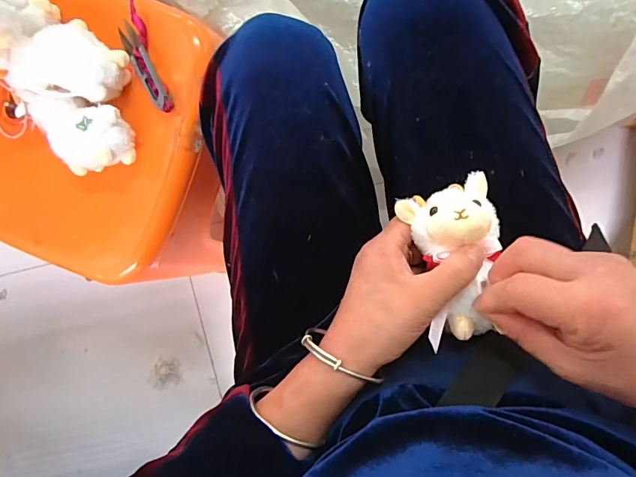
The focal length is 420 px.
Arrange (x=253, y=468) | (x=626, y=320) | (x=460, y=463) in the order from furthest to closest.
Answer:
(x=253, y=468) → (x=460, y=463) → (x=626, y=320)

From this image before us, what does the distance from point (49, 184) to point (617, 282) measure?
1.847 ft

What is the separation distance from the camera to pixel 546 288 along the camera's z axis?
9.33 inches

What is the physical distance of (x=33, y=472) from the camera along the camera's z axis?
88.1 cm

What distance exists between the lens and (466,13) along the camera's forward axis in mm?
305

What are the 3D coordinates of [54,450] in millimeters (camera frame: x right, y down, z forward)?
(-547, 440, 879)

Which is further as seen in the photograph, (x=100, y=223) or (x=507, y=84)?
(x=100, y=223)

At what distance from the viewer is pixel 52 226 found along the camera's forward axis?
503 millimetres

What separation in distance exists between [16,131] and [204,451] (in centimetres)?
45.0

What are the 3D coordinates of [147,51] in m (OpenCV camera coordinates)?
(-0.184, -0.202, 0.457)

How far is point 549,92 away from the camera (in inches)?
24.44

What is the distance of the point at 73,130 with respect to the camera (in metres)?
0.433

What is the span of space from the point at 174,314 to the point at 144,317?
0.054 metres

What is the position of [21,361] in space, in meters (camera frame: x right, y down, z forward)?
(-0.616, 0.255, 0.879)

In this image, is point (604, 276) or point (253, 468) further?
point (253, 468)

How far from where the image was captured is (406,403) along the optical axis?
0.951ft

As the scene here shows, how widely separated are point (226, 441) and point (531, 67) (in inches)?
14.73

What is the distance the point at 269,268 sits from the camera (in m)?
0.349

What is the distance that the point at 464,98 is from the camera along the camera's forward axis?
313mm

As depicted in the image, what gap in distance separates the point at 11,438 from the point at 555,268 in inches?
42.91

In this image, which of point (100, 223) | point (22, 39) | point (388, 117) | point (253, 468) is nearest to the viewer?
point (253, 468)

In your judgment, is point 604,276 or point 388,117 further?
point 388,117

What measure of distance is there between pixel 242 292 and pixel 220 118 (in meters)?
0.150
